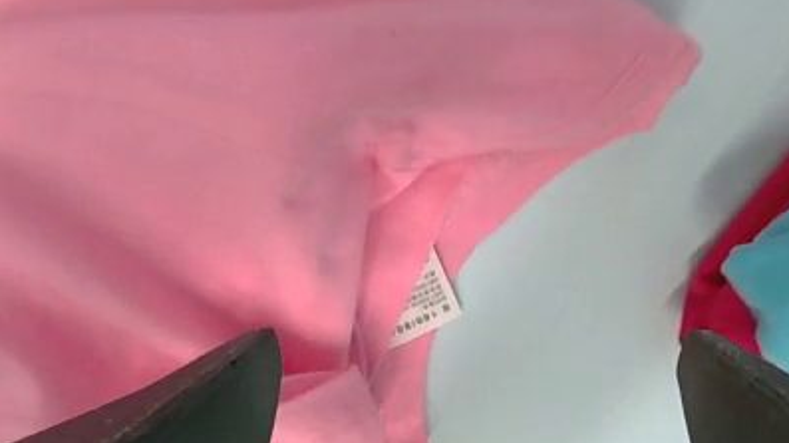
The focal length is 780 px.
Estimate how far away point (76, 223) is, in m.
0.23
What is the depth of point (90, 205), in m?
0.23
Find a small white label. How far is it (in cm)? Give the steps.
Pixel: (428, 300)
Edges: (411, 296), (456, 317)
Apparent span = sqrt((456 - 411)**2 + (317 - 296)**2) = 50 px
Real span ~ 1.7 cm
Depth = focal length * real span / apparent span = 780 * 1.7 / 50 = 26.5 cm
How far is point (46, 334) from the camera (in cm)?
24.7
